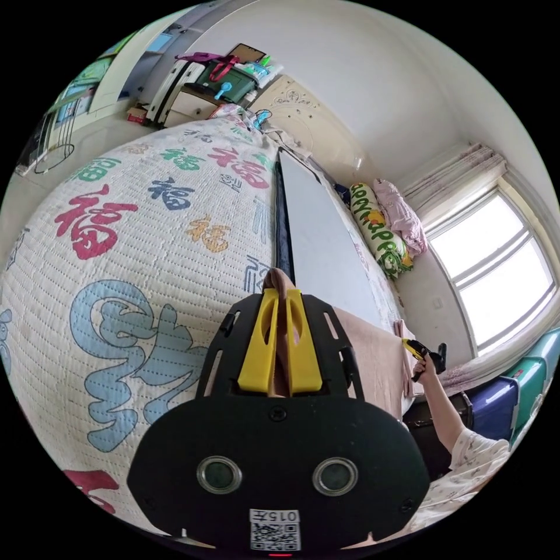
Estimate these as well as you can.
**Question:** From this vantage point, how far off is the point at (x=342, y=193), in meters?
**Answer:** The depth is 1.371 meters.

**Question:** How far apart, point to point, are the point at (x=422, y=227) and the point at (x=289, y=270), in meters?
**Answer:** They're about 1.458 meters apart.

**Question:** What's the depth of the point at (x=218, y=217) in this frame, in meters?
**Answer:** The depth is 0.226 meters.

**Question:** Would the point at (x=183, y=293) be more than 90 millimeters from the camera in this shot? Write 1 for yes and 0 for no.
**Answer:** 1

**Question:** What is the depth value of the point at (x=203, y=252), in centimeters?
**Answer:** Maybe 18.4 centimeters.

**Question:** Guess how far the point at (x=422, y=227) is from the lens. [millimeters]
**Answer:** The camera is 1015 millimeters from the point at (x=422, y=227).

